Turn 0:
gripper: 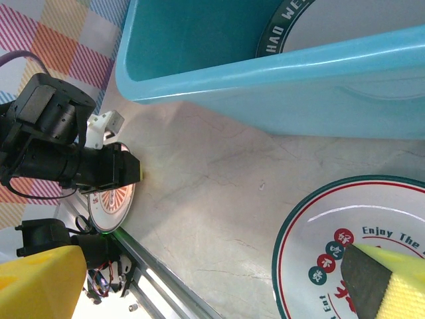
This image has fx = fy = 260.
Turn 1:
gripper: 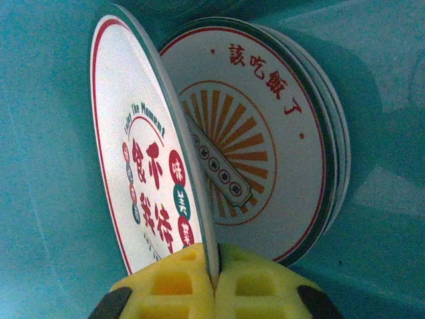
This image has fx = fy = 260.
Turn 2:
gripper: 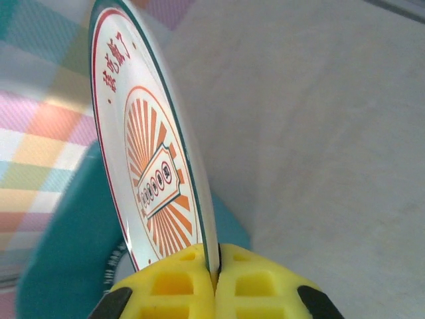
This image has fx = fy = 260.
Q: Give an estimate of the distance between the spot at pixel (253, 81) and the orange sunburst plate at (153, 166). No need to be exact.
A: 31 cm
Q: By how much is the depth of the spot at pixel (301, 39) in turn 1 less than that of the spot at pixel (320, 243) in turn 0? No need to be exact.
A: 9 cm
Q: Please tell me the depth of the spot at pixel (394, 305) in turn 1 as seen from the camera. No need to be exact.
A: 16 cm
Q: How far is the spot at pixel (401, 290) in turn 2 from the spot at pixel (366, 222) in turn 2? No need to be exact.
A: 7 cm
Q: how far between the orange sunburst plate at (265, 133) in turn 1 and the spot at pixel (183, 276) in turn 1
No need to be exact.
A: 11 cm
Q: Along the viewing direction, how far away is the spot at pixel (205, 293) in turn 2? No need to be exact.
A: 6 cm
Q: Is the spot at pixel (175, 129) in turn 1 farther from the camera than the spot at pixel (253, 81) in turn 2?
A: No
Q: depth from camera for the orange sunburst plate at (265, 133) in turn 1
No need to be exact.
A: 16 cm
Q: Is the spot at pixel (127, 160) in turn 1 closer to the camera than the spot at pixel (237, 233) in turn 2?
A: Yes
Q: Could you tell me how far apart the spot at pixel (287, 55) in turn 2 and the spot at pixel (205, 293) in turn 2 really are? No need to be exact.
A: 40 cm
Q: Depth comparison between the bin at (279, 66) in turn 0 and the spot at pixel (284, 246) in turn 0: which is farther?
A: The spot at pixel (284, 246) in turn 0
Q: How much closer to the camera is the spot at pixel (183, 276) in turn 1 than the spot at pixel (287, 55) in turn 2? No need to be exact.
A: 32 cm
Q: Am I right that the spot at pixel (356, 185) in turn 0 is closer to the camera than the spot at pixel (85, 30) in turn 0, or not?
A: Yes
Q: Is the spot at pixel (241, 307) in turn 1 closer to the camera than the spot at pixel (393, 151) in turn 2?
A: Yes
